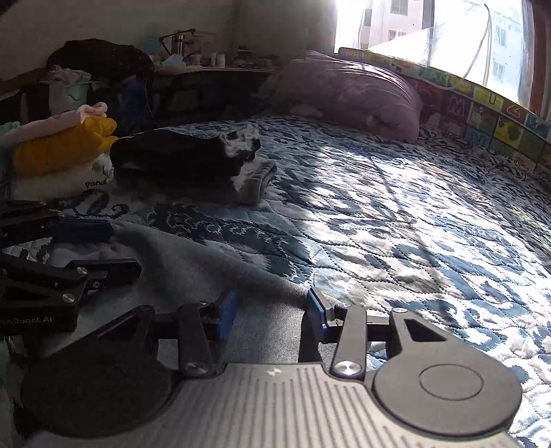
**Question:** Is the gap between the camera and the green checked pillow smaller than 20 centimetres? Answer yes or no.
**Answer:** no green checked pillow visible

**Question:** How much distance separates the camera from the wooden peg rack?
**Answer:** no wooden peg rack visible

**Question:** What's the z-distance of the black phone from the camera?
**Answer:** no black phone visible

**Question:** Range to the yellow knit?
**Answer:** 27.2 centimetres

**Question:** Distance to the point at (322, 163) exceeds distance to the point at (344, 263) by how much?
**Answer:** 28.2 centimetres

